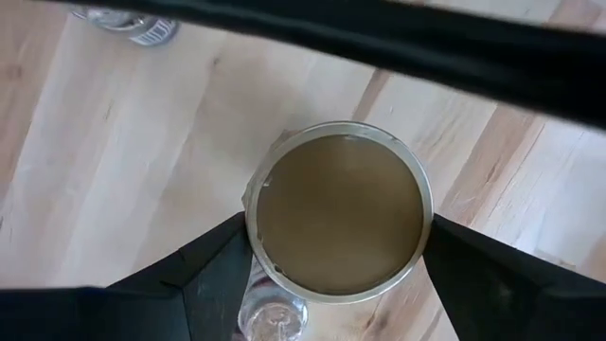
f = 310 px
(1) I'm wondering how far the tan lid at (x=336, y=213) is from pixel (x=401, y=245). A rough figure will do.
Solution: I'd say 24 millimetres.
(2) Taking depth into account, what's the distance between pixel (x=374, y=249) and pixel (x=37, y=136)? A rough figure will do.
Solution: Roughly 217 millimetres.
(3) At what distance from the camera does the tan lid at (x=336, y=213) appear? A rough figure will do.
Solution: It's 96 millimetres away.
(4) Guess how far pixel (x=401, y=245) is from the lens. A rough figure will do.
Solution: 98 millimetres or so.
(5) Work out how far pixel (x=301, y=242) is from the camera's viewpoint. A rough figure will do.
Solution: Around 96 millimetres.
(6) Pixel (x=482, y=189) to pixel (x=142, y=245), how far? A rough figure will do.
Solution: The distance is about 243 millimetres.
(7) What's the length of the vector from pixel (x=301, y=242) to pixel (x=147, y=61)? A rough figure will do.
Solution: It's about 160 millimetres.
